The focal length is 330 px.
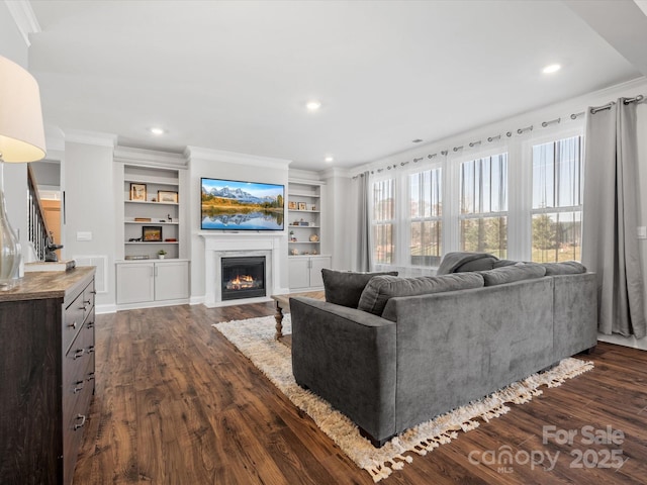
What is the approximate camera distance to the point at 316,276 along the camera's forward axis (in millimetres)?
6926

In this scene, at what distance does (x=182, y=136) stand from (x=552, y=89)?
458 cm

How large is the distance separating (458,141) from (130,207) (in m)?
5.28

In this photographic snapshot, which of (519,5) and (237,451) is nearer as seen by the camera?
(237,451)

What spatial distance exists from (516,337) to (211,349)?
2652 mm

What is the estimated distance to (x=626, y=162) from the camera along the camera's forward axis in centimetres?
313

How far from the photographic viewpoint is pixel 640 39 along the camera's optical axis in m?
2.11

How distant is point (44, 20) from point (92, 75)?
747 mm

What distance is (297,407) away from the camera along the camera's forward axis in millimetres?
2105

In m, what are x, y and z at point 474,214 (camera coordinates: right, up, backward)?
(2.10, 0.39, -4.59)

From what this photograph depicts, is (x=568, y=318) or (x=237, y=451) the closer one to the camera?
(x=237, y=451)

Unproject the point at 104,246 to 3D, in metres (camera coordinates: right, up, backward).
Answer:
(-3.21, -0.05, -4.85)

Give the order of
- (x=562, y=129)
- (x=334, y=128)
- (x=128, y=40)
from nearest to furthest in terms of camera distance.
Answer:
1. (x=128, y=40)
2. (x=562, y=129)
3. (x=334, y=128)

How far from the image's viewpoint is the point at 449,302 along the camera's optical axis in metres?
1.90

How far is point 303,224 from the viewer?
7.17 meters

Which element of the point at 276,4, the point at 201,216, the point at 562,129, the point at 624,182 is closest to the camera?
the point at 276,4

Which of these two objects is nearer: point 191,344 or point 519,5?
point 519,5

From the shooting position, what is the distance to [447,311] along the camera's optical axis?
6.20ft

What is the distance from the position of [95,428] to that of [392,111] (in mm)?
3917

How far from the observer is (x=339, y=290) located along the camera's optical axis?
7.11 ft

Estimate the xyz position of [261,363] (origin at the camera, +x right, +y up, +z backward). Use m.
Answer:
(-0.53, -1.03, -2.83)

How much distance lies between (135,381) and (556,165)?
471cm

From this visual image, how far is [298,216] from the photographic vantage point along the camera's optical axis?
285 inches
